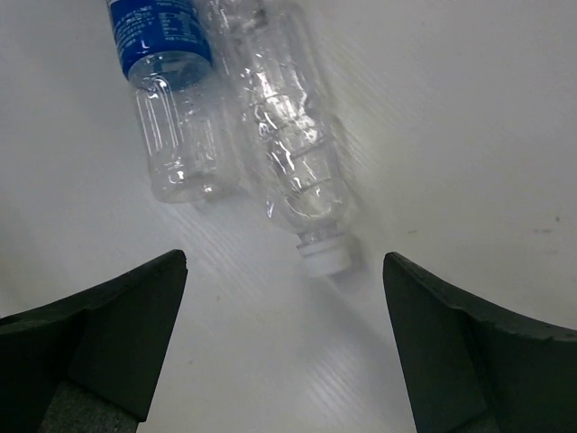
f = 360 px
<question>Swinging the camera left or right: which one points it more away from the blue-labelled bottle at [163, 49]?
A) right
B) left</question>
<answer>A) right</answer>
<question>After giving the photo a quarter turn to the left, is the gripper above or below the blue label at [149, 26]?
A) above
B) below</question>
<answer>A) above</answer>
